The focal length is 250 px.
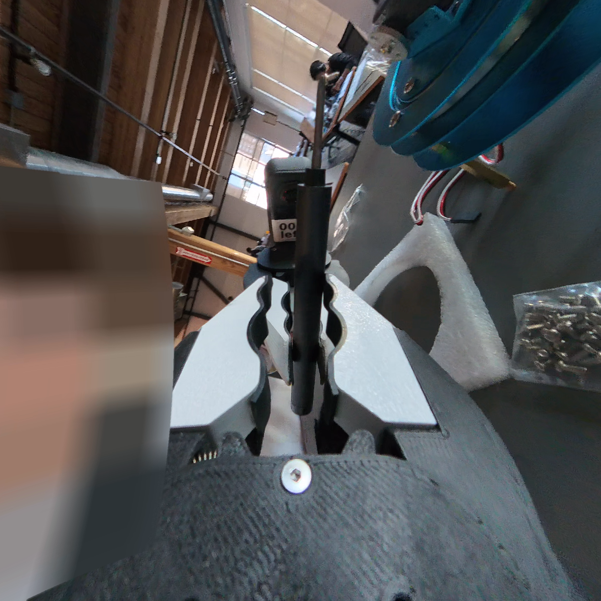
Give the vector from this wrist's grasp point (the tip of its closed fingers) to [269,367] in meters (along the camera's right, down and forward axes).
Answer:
(-0.044, 0.112, 0.220)

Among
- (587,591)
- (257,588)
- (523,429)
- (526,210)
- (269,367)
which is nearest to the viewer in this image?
(257,588)

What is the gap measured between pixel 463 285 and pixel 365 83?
299.9cm

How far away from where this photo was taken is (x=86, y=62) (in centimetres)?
239.8

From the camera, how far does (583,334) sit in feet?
0.29

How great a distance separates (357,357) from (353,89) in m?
3.66

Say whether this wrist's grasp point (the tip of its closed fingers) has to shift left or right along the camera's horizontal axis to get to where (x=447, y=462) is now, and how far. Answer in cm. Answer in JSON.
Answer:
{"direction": "right", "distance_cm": 3.4}

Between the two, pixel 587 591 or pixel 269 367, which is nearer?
pixel 587 591

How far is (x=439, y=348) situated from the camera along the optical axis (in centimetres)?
13.2

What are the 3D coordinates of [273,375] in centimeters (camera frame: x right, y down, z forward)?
(-4.6, 12.5, 42.1)

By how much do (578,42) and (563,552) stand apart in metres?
0.15

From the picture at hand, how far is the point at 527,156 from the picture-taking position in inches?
5.24

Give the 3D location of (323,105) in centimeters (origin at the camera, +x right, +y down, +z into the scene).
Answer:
(1.0, -8.9, 11.5)

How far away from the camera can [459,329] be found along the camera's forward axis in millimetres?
124

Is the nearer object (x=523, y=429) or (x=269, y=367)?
(x=523, y=429)

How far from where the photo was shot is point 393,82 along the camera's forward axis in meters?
0.14

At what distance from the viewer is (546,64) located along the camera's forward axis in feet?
0.24

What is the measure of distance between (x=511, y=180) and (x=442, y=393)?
136 millimetres

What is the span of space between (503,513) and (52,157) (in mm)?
2844

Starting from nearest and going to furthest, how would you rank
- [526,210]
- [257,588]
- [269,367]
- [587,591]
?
[257,588] → [587,591] → [526,210] → [269,367]

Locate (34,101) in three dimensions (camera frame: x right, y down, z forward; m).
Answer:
(-2.387, -1.784, 2.261)

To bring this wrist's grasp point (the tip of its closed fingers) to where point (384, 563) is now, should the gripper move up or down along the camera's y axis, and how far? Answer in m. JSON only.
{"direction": "down", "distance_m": 0.055}

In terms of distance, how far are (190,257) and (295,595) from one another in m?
3.70

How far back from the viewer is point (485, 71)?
0.08m

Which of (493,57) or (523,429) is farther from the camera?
(523,429)

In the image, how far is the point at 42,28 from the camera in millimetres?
2139

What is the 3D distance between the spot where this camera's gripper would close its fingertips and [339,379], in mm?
87
